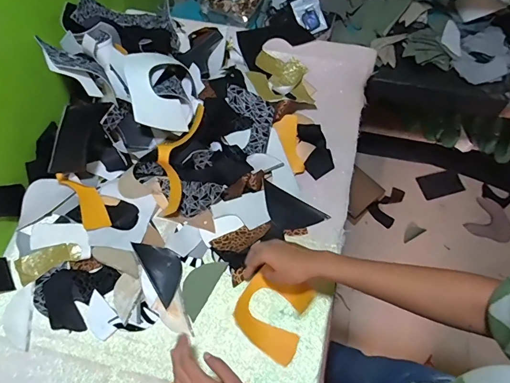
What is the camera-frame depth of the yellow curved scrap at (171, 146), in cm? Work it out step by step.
Opposite edges: (199, 104), (169, 217)
Real size across the line of sight ≈ 21.7 cm
Size in the image = √((199 − 169)² + (217 − 104)²) = 117 px
Focal length ≈ 380 px
Distance = focal length × real size / size in the image = 380 × 21.7 / 117 = 70.5 cm
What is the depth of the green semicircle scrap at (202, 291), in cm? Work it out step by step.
Opposite edges: (226, 263), (190, 320)
Real size across the line of sight ≈ 12.0 cm
Size in the image = √((226 − 190)² + (320 − 263)²) = 67 px
Distance = focal length × real size / size in the image = 380 × 12.0 / 67 = 68.1 cm
